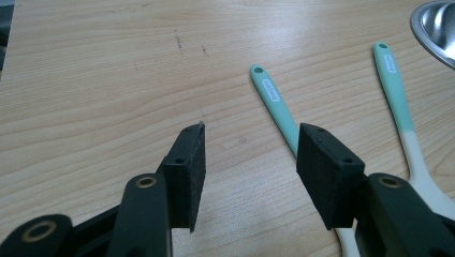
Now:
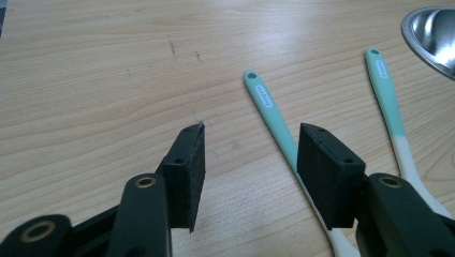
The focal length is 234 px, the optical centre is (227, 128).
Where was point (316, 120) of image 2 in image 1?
[323, 115]
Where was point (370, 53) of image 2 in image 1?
[378, 47]
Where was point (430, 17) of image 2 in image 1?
[440, 11]
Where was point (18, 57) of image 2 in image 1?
[27, 52]
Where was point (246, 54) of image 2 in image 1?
[252, 48]
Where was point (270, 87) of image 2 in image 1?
[277, 81]
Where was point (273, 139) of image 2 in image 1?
[279, 133]
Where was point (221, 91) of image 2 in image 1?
[228, 85]
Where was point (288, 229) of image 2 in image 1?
[295, 222]
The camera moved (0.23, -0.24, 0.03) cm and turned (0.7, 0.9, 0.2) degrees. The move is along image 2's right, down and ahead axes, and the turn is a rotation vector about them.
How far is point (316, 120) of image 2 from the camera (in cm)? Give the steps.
Match in image 1: (323, 115)
Lens distortion: small
Corrected for the turn = (323, 115) rotated by (-0.7, -0.9, -0.2) degrees = (319, 118)
Disparity in x = 319 - 316 = 3 px, too small to triangulate
Depth ≈ 18.5 cm
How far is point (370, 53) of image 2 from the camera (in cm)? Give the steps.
Match in image 1: (378, 47)
Lens distortion: small
Corrected for the turn = (378, 47) rotated by (-0.7, -0.9, -0.2) degrees = (372, 50)
Disparity in y = 50 - 53 = -3 px, too small to triangulate
Depth ≈ 22.3 cm
